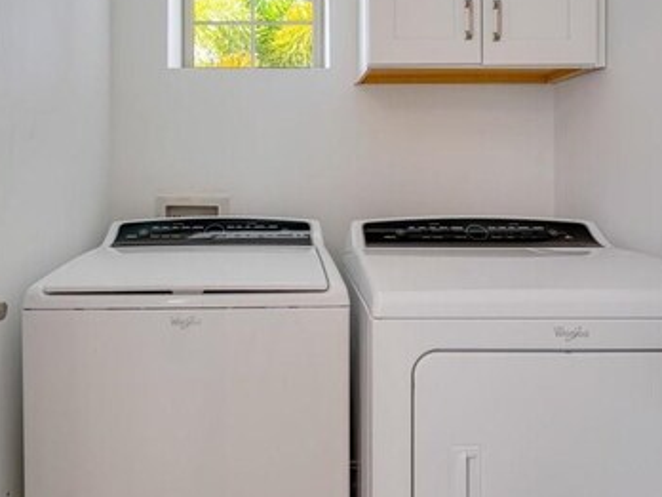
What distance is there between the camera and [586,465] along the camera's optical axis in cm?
114

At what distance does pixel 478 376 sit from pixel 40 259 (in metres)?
1.06

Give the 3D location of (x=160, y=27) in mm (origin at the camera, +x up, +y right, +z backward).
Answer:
(820, -633, -1912)

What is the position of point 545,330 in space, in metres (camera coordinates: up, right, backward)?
(-0.15, 0.42, -1.12)

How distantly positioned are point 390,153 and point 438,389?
113cm

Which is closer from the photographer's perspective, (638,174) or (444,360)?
(444,360)

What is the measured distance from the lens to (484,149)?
2075 millimetres

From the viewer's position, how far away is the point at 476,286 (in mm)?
1170

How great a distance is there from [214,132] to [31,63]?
30.9 inches

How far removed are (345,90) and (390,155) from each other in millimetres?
297

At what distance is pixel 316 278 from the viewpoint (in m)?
1.26

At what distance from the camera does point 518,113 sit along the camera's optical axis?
81.7 inches

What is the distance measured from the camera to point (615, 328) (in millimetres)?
1128

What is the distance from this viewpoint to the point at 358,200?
2.05m

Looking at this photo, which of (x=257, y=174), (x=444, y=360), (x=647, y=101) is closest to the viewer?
(x=444, y=360)

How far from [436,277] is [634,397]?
0.43m

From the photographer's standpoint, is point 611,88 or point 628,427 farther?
point 611,88

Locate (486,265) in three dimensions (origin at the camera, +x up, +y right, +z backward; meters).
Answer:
(-0.04, 0.38, -1.38)

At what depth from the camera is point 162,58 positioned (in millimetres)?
1924

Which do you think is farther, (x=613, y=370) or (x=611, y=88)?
(x=611, y=88)

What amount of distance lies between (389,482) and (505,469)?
0.23m

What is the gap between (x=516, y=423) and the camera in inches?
44.4

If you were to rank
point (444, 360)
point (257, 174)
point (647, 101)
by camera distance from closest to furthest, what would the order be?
point (444, 360) < point (647, 101) < point (257, 174)
